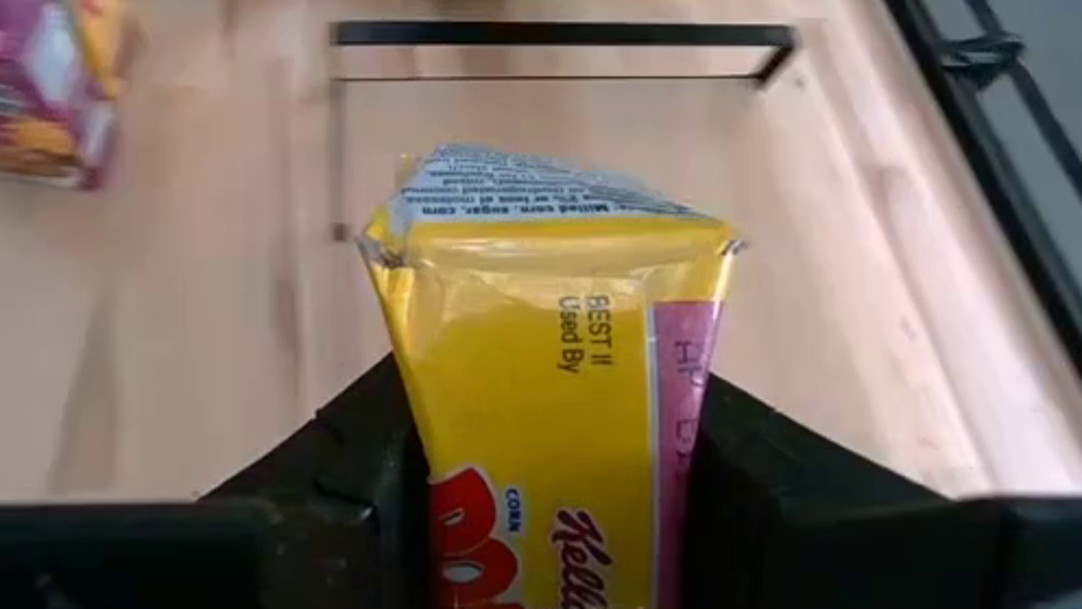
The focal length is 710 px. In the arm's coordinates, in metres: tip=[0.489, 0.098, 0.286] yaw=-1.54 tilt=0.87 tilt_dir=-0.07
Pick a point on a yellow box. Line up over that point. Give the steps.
Yellow box: pixel (550, 363)
Spot straight below the gripper: (535, 352)
Offset right in the image ≈ -0.006 m (measured in the arm's xy plane; from this camera angle, the point appears right of the landing spot)
Offset up in the image ≈ -0.015 m
Image right, in the arm's axes = (cos(yaw), sin(yaw)) = (cos(-1.54), sin(-1.54)) = (0.031, -1.000)
Image up, in the arm's axes = (-sin(yaw), cos(yaw)) = (1.000, 0.031)
Move = offset right × image right + offset up × image up = -0.006 × (0.031, -1.000) + (-0.015) × (1.000, 0.031) = (-0.015, 0.006) m
Goal = tip + move = (0.489, 0.098) + (-0.015, 0.006) = (0.474, 0.104) m
Length of the move = √((-0.015)² + 0.006²) = 0.016 m
Lined up before moving (within 0.02 m)? 0.016 < 0.02, so yes
